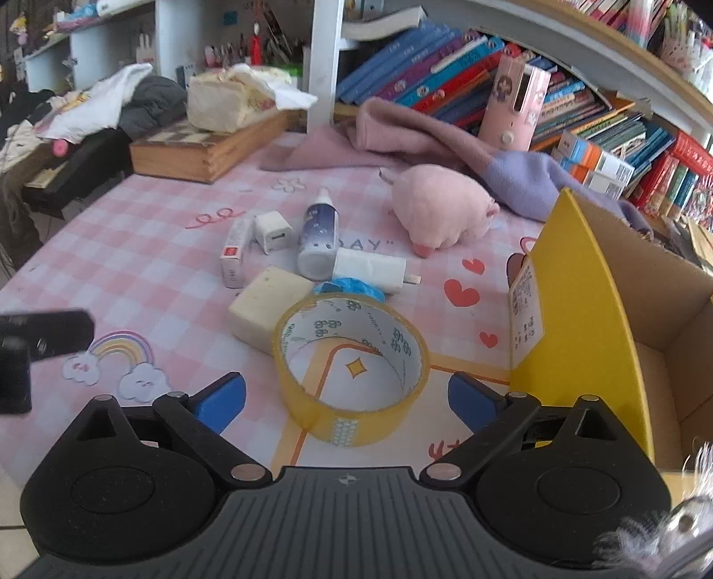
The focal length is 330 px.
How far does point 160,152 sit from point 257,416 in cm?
36.2

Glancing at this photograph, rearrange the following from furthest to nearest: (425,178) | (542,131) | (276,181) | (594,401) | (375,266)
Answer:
(542,131)
(276,181)
(425,178)
(375,266)
(594,401)

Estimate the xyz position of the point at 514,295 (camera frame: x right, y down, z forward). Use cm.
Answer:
(15.0, -0.1, 26.8)

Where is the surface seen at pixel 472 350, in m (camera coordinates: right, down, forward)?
(0.098, 0.041, 0.242)

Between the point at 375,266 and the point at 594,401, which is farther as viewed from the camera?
the point at 375,266

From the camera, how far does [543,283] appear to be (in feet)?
0.706

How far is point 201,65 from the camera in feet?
2.003

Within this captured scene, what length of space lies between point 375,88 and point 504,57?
0.235 meters

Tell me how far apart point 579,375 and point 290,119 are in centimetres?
56.3

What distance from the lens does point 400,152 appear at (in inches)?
17.03

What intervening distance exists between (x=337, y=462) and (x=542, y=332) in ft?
0.516

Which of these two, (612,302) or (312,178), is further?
(312,178)

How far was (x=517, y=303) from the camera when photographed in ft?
0.848

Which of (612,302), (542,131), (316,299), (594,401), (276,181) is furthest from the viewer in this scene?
(542,131)

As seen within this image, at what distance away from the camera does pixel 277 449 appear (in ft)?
0.582

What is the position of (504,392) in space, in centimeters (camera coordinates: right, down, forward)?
(11.6, 6.9, 21.7)

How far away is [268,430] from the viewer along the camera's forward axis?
18.5 cm

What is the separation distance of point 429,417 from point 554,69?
1.848ft

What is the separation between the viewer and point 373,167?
17.21 inches

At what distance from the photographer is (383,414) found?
0.520ft

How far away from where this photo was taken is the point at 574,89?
37.5 centimetres

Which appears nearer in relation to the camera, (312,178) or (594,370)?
(594,370)

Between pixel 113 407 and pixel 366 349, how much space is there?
0.180 meters
